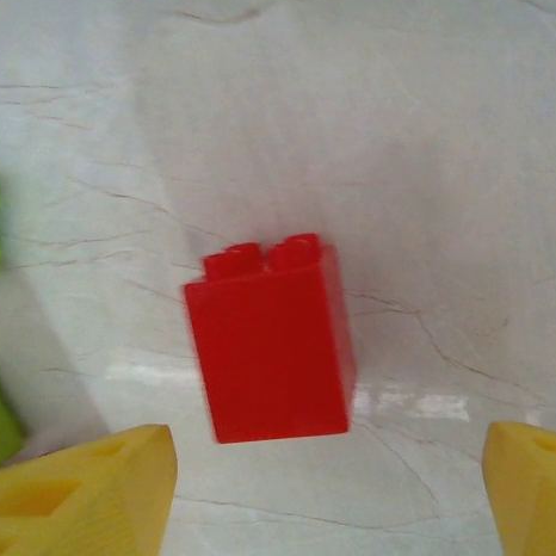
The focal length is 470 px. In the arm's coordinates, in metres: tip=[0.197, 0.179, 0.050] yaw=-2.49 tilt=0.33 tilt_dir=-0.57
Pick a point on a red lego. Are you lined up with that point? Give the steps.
Red lego: at (272, 338)
Spot straight below the gripper: (334, 418)
Gap right in the image: about -0.013 m
Gap up in the image: about 0.019 m
Image right, in the arm's axes = (cos(yaw), sin(yaw)) = (cos(-2.49), sin(-2.49)) = (-0.795, -0.606)
Image up, in the arm's axes = (-sin(yaw), cos(yaw)) = (0.606, -0.795)
Move = gap right * image right + gap up * image up = -0.013 * (-0.795, -0.606) + 0.019 * (0.606, -0.795) = (0.022, -0.007) m
Goal = tip + move = (0.197, 0.179) + (0.022, -0.007) = (0.219, 0.172) m
Distance to move = sqrt(0.022^2 + (-0.007)^2) = 0.023 m
Lined up (within 0.02 m)? 0.023 >= 0.02, so no
